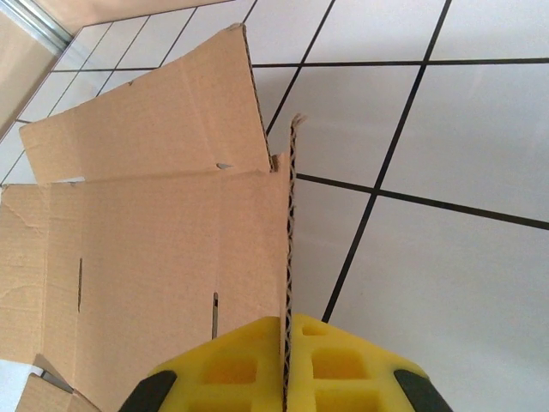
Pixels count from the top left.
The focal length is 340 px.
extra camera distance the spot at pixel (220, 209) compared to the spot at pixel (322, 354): 10.0 cm
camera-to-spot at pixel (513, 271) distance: 15.6 cm
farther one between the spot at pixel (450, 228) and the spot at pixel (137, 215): the spot at pixel (137, 215)
